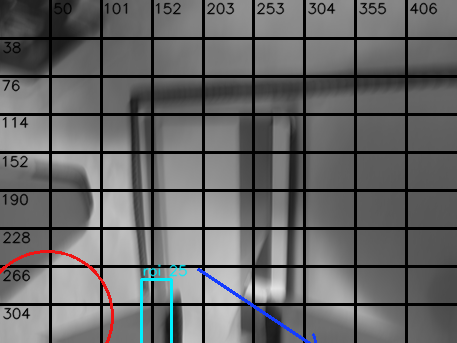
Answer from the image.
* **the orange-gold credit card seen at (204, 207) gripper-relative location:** Left: 0.007 m, up: 0.003 m, forward: 0.053 m
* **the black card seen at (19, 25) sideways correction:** Left: 0.096 m
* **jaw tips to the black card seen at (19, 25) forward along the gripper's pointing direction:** 0.111 m
